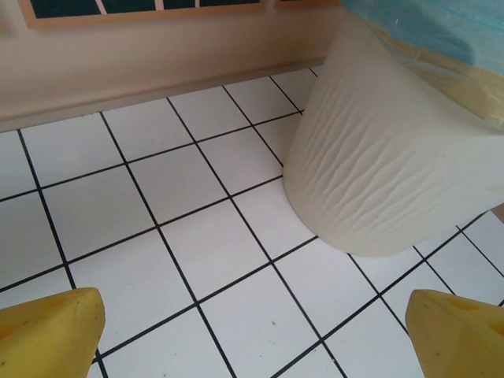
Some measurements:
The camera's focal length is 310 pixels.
Would the hand remain short of the bin at (378, 165) following a 0.13 m forward move along its axis? (Y/N)
Y.
Which way should I jog the tool to line it up with the bin at (378, 165), left or right?
Right.
